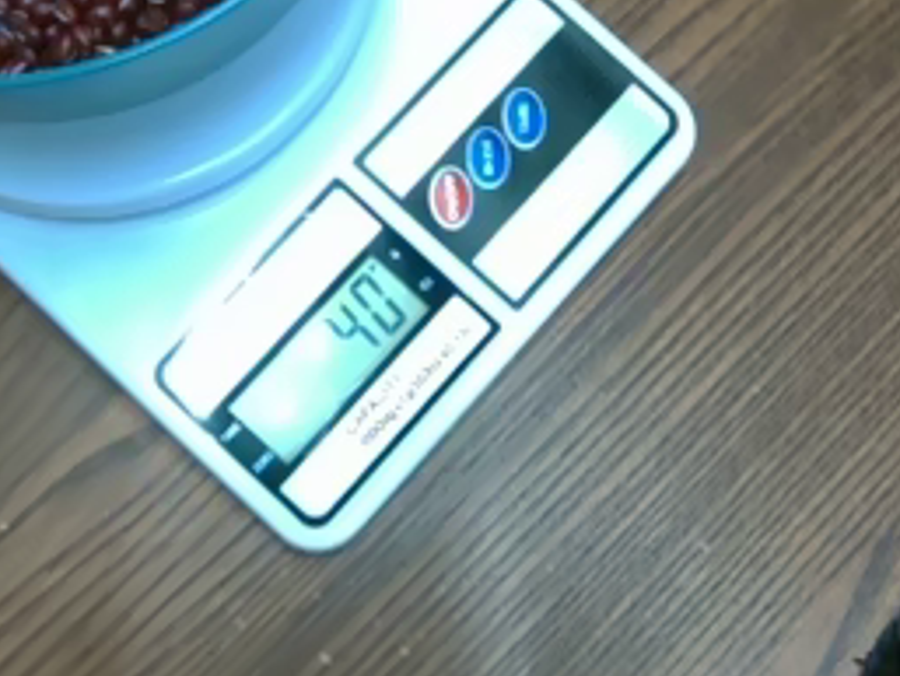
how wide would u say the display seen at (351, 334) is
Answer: About 20 millimeters
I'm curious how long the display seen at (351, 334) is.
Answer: About 51 millimeters
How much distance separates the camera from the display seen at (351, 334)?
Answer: About 279 millimeters
